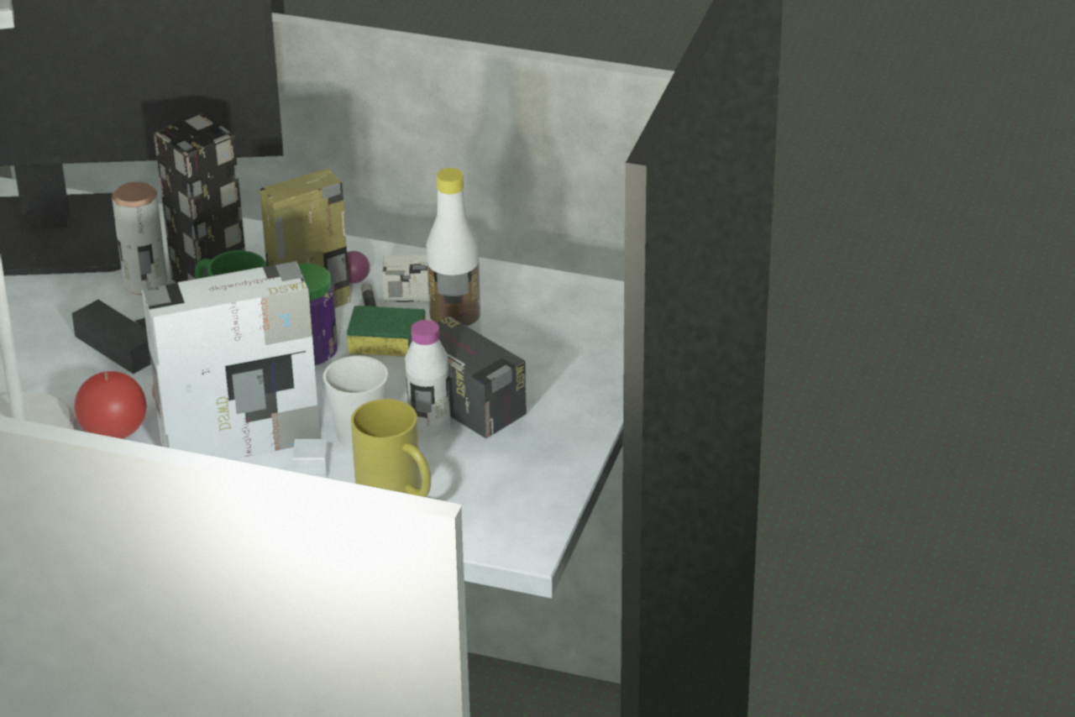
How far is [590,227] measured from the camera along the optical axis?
332.9 centimetres

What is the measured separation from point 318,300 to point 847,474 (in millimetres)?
1463

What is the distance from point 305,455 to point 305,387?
7.8 centimetres

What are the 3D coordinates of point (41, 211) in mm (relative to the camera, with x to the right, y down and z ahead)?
(-617, -183, 3207)

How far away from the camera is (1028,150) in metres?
4.967

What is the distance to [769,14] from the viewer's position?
2.794 m

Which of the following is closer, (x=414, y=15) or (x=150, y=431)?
(x=150, y=431)

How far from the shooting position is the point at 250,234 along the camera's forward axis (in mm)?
3222

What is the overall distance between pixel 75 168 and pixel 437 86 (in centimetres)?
57.8

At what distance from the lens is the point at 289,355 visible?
2799 mm

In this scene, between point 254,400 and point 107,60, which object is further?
point 107,60

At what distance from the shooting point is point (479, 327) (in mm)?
3008

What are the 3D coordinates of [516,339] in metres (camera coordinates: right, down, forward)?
(-0.025, -0.022, 3.034)

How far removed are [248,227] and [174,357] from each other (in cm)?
50.7

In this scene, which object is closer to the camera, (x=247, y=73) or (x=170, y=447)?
(x=170, y=447)

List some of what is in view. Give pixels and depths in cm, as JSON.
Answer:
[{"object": "cube", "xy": [311, 457], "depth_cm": 280.1}, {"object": "cup", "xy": [353, 389], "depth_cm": 288.6}]

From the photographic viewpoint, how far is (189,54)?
3.075 metres

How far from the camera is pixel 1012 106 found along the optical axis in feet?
16.738
